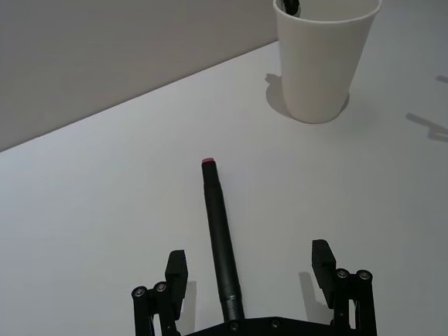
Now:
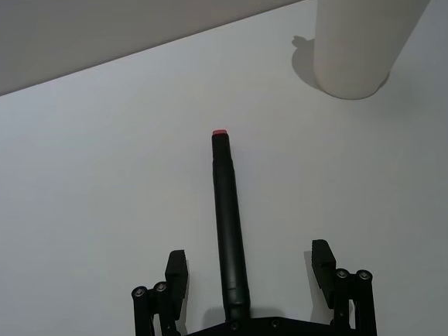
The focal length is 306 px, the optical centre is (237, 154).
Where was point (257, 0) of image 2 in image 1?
[231, 47]
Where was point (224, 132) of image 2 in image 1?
[212, 159]
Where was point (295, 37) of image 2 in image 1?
[268, 75]
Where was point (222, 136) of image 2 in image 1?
[210, 163]
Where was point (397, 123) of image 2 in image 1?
[358, 140]
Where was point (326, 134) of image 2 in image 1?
[299, 154]
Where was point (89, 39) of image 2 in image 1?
[88, 91]
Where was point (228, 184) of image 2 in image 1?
[217, 202]
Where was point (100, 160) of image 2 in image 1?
[105, 193]
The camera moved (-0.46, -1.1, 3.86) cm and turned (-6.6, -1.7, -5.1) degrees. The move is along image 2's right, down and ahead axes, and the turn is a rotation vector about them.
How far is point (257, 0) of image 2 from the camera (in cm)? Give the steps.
In image 1: (231, 47)
Lens distortion: small
Corrected for the turn = (231, 47) rotated by (6.6, 1.7, 5.1) degrees = (252, 6)
Disparity in y = 6 - 0 = 6 px, too small to triangulate
Depth ≈ 34.1 cm
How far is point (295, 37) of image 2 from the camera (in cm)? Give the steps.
In image 1: (268, 75)
Lens distortion: small
Corrected for the turn = (268, 75) rotated by (6.6, 1.7, 5.1) degrees = (287, 39)
Disparity in x = 287 - 295 = -8 px, too small to triangulate
Depth ≈ 32.8 cm
